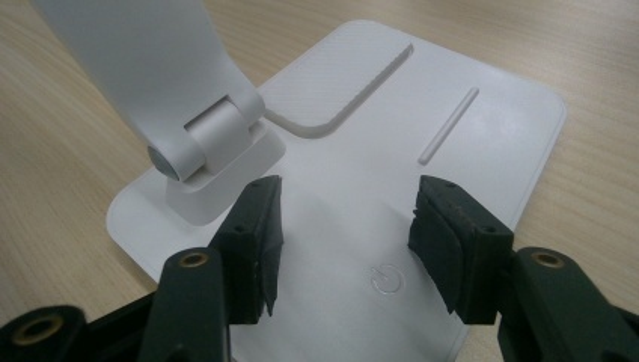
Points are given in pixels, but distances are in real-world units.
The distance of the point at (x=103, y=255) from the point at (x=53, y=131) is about 9.0 cm.
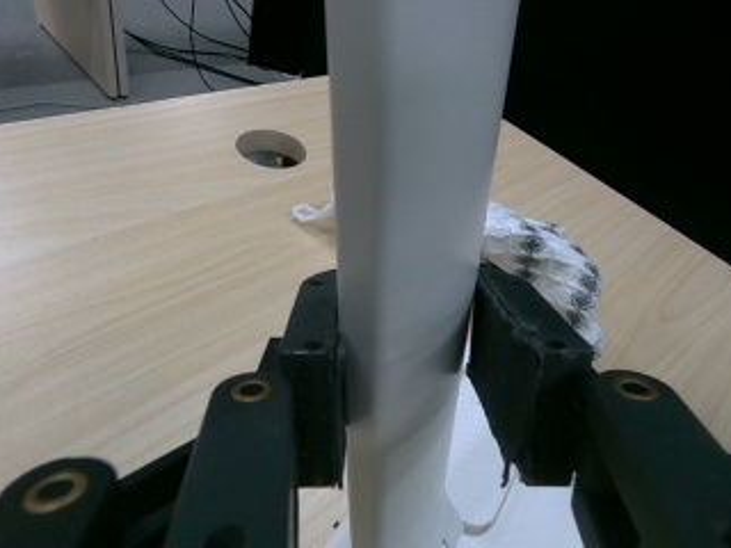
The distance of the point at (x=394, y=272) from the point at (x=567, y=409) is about 3.3 cm.
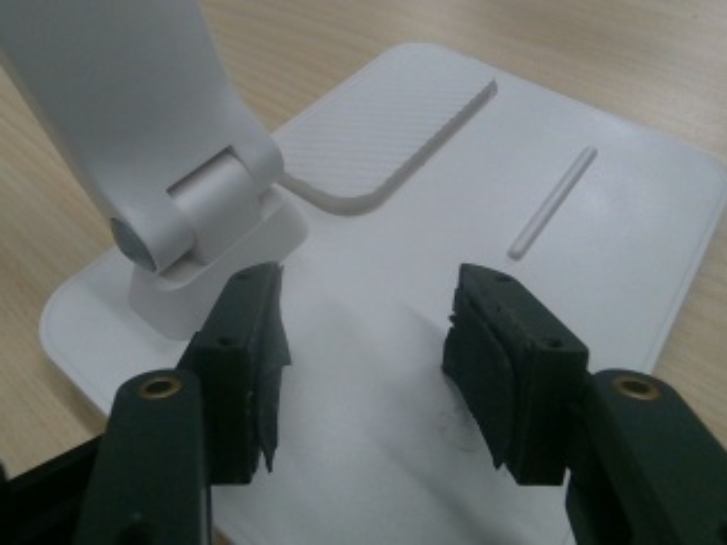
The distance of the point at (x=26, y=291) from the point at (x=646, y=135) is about 19.8 cm.
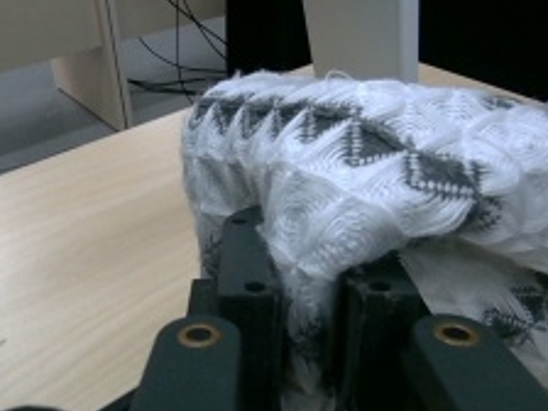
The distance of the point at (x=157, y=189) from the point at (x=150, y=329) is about 16.6 cm.
